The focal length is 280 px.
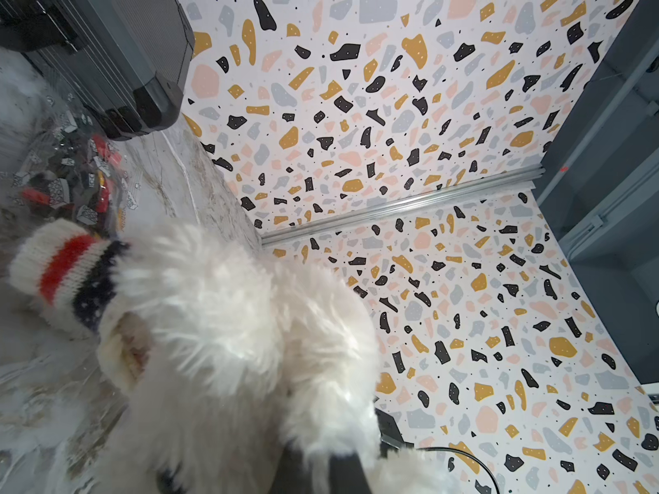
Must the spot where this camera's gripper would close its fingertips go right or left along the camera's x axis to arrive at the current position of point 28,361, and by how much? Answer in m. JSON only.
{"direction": "left", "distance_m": 0.224}

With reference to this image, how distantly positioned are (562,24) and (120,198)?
2.812ft

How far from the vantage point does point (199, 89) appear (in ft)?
1.82

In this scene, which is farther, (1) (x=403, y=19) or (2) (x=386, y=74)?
(2) (x=386, y=74)

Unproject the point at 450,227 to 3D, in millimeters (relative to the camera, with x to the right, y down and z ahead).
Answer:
(404, -59, 952)

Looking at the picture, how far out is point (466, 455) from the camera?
2.116ft

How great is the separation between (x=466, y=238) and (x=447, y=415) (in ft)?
1.65

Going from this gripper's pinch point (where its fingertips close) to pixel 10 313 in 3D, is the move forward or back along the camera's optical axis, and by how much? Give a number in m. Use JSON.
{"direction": "forward", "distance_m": 0.102}

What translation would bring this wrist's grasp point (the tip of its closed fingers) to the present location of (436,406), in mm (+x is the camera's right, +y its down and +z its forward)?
(288, 341, 640)

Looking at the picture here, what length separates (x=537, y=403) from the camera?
727 millimetres

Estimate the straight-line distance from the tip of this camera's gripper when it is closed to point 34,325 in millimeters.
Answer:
255

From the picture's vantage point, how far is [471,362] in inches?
30.62

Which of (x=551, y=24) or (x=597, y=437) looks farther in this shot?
(x=597, y=437)

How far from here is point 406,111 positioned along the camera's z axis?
0.69m

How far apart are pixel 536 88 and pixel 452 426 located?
2.674ft

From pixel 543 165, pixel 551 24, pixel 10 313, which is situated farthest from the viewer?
pixel 543 165

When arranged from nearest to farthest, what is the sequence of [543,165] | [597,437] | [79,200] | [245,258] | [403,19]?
[245,258] < [79,200] < [403,19] < [597,437] < [543,165]

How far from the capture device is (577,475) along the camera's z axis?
65.2 cm

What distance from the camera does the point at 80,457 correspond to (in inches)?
8.47

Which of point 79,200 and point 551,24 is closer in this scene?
point 79,200

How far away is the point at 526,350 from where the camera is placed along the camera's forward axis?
0.79 meters

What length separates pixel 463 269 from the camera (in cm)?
89.5

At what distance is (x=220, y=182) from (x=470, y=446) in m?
0.86

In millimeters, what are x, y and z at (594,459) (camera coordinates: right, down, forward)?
(630, 472, 666)

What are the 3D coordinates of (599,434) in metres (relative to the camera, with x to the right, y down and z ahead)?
(0.660, 0.431, 0.689)

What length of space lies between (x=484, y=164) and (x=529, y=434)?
70.7 centimetres

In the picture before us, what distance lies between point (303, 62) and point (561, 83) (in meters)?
0.64
